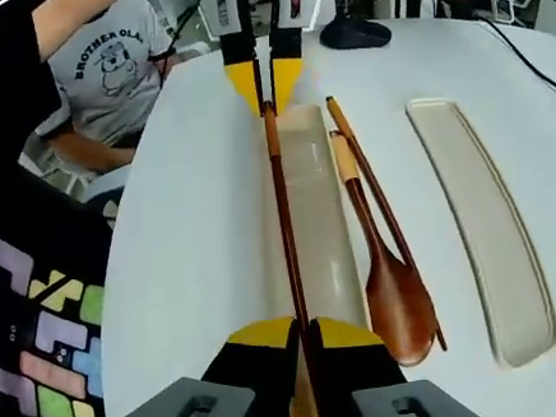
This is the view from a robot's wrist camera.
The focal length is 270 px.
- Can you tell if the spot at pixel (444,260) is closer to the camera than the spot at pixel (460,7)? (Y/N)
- Y
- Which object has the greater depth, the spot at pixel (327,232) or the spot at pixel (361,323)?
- The more distant is the spot at pixel (327,232).
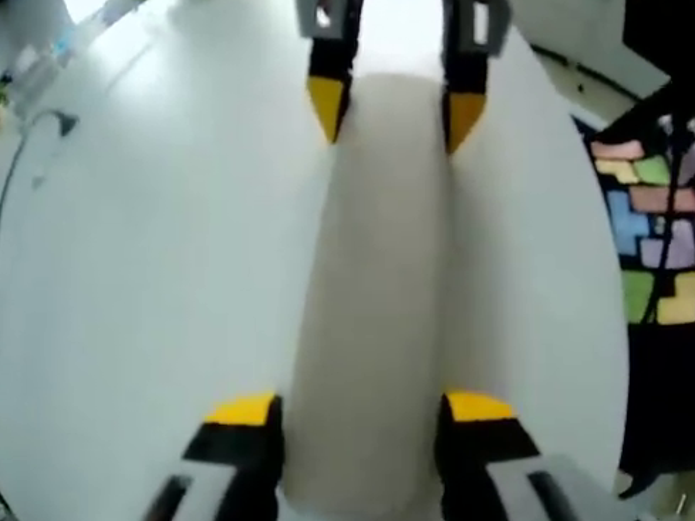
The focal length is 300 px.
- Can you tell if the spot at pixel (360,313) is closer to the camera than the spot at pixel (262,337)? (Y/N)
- Y
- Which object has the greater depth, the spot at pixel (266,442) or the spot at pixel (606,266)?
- The more distant is the spot at pixel (606,266).
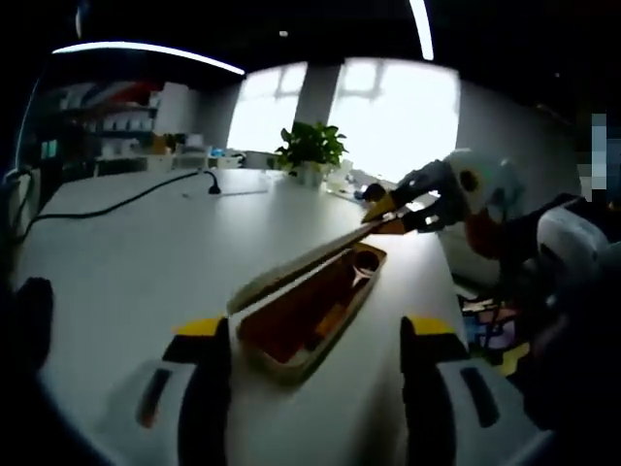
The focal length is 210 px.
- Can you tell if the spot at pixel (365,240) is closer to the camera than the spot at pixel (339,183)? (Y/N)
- Y
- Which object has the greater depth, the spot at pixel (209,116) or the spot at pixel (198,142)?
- The more distant is the spot at pixel (209,116).
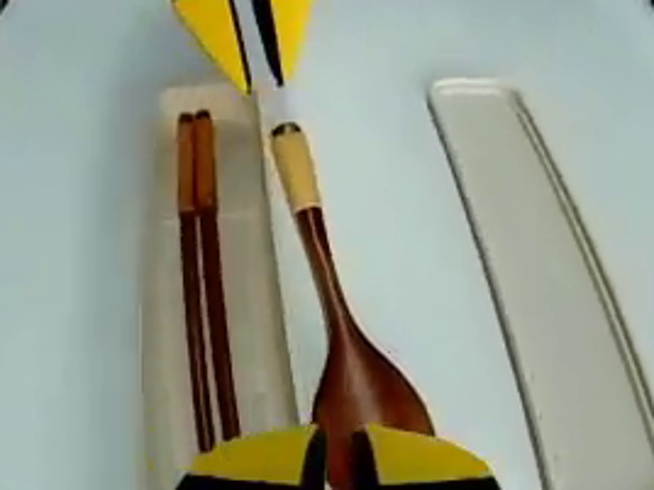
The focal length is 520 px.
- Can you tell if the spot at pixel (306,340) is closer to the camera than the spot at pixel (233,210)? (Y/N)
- Y
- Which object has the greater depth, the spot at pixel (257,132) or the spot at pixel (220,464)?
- The more distant is the spot at pixel (257,132).
